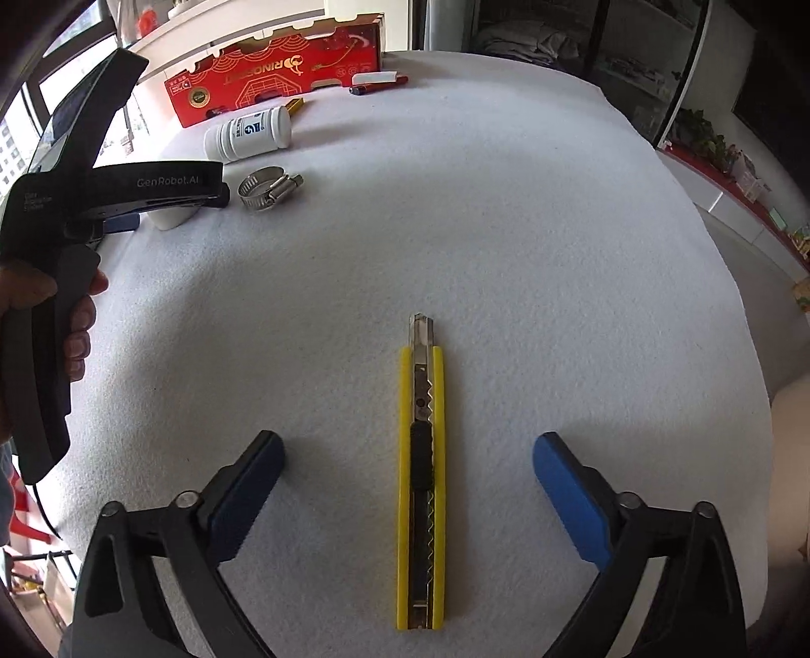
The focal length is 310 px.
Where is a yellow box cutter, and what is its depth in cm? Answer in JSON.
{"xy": [420, 542], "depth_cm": 9.6}
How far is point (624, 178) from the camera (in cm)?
20.0
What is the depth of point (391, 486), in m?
0.106
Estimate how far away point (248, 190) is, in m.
0.170
